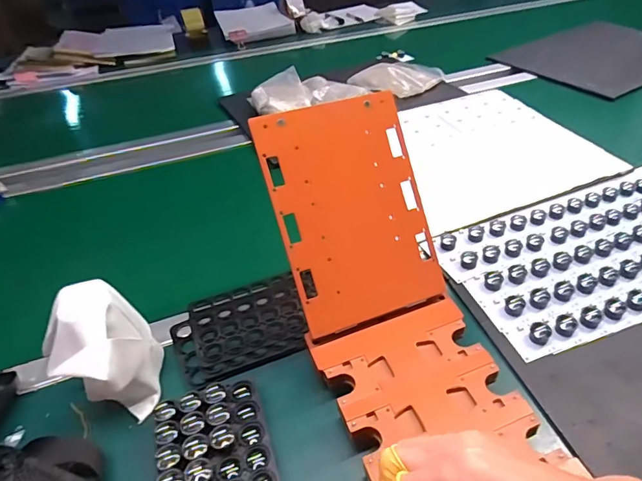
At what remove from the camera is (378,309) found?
1.598 ft

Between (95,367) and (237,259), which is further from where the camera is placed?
(237,259)

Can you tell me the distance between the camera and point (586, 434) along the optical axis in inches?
16.04

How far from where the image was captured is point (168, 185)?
41.48 inches

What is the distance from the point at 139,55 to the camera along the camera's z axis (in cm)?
132.2

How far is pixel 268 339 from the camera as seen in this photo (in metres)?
0.516

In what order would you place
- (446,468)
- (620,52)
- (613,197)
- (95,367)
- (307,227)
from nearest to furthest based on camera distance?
(446,468) < (95,367) < (307,227) < (613,197) < (620,52)

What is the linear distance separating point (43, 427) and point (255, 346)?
0.224 metres

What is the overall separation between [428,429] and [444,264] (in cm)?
24.7

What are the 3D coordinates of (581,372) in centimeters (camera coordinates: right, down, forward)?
(27.1, 13.7, 45.3)

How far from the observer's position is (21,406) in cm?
50.0

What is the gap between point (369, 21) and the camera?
57.65 inches

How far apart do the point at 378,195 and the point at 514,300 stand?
0.665 feet

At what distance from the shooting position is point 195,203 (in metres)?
1.086

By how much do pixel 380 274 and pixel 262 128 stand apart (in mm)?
196

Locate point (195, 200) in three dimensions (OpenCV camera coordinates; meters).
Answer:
(-0.291, -0.095, 1.083)

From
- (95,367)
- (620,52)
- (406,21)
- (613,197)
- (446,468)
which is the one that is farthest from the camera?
(406,21)

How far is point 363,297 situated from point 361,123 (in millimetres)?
187

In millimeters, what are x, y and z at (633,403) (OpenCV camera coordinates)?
(306, 159, 422)

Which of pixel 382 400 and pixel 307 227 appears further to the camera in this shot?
pixel 307 227

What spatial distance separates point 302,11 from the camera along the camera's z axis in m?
1.436

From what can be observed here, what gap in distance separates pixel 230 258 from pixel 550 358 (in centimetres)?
84.2

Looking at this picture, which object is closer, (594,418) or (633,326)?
(594,418)
